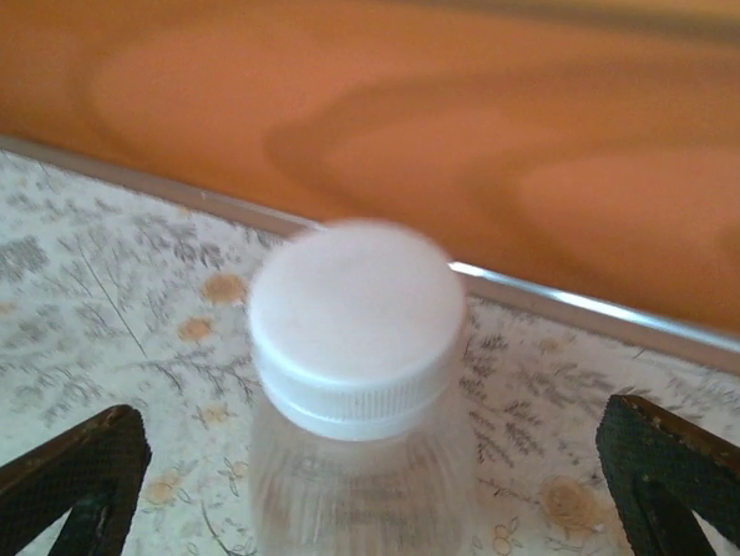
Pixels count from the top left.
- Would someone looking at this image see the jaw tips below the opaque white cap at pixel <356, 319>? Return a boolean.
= True
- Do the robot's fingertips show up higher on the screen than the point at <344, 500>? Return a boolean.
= True
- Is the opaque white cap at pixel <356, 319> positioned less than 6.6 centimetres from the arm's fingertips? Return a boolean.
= True
